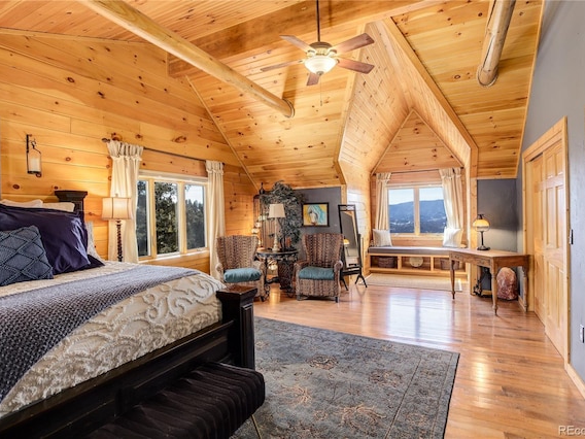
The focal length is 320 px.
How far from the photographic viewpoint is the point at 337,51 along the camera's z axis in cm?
274

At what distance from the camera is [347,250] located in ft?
19.9

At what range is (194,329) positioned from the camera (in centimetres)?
196

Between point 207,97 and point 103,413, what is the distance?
4.72m

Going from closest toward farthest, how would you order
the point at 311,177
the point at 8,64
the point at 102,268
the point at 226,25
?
the point at 102,268, the point at 8,64, the point at 226,25, the point at 311,177

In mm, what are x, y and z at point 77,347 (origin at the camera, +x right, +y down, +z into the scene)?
(-909, 543, 1377)

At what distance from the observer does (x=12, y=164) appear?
3.08 meters

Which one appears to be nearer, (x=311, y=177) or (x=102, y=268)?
(x=102, y=268)

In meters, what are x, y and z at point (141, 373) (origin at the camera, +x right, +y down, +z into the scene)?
(-0.75, 0.77, 1.62)

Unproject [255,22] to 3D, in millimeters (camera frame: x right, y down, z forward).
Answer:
(-410, -2226, 3649)

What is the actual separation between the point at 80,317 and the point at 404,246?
6.58 metres

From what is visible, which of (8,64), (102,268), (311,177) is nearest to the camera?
(102,268)

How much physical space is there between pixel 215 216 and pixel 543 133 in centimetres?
451

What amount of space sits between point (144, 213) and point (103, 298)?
3.30 m

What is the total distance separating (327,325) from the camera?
12.5 ft

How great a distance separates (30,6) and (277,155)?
3.75 meters

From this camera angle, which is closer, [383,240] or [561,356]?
[561,356]

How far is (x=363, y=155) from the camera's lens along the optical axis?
633 cm

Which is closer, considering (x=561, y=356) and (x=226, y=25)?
(x=561, y=356)

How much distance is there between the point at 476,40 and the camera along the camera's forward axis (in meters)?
3.36

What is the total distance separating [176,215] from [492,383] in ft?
14.8

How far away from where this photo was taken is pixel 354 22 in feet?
10.2

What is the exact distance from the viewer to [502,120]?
4.08 m
